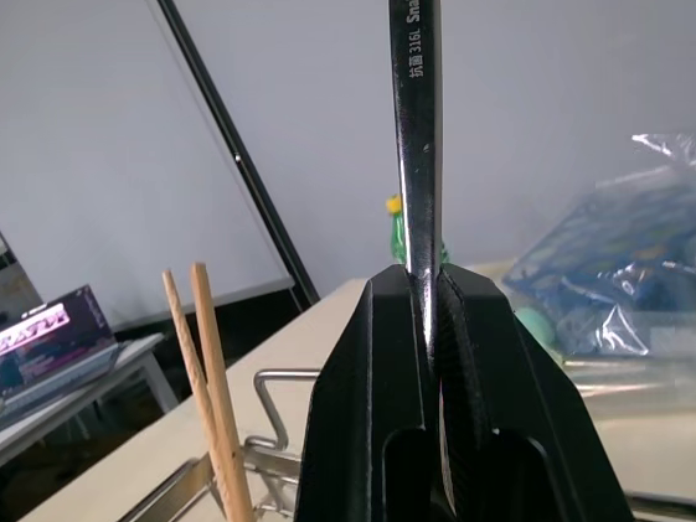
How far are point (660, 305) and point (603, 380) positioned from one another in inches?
2.44

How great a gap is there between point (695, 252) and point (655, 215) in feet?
0.223

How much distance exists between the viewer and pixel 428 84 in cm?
9.6

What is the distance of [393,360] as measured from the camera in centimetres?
6.7

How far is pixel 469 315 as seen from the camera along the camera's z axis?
0.073 m

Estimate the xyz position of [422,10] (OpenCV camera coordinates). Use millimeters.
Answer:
(15, -50, 96)

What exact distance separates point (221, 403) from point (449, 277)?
147 millimetres

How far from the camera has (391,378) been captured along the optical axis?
64 mm

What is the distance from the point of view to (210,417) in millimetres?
206

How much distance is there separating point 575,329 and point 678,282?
0.073 meters

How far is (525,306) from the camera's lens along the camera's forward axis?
38.6cm

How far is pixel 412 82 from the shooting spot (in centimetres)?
9.7

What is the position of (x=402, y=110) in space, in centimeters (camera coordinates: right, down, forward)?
(1.1, -3.0, 9.7)

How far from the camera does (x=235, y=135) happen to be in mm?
1220

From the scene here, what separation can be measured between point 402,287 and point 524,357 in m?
0.025

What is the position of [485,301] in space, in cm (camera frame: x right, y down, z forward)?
(2.1, 0.6, 7.6)

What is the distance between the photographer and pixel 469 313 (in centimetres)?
7.3
